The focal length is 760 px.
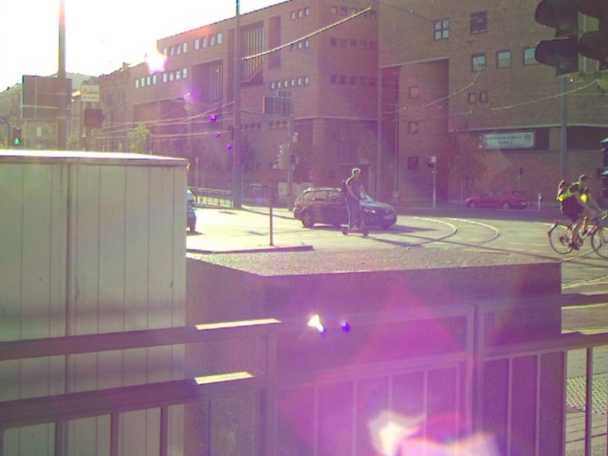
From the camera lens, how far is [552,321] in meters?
8.95

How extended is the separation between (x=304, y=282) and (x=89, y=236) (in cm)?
1147

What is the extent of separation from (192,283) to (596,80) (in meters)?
7.08

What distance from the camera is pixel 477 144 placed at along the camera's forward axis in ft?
209

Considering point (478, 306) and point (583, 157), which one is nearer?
point (478, 306)

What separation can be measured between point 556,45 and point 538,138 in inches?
2832

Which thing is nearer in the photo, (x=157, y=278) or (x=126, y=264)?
(x=157, y=278)

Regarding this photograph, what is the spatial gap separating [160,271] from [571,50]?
8748mm

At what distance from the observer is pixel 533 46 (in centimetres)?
550

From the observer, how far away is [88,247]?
56.6 ft

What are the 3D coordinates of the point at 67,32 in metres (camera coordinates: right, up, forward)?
(-10.10, 7.98, 31.36)

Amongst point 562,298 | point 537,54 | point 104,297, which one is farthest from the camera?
point 562,298

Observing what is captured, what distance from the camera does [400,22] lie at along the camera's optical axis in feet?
246

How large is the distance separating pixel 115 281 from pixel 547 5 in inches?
312

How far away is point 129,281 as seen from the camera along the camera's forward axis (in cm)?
1149

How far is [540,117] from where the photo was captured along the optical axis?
64949mm

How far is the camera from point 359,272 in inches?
509

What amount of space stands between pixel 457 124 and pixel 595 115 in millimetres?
11260

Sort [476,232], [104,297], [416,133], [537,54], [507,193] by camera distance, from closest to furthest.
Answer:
[537,54] → [104,297] → [476,232] → [507,193] → [416,133]

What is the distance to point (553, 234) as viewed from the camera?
739 inches

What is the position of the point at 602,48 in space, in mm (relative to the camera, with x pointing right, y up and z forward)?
(1892, 1104, 4950)

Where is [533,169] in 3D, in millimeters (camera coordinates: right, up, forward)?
(19078, 4822, 65610)

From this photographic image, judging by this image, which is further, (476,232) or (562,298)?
(476,232)
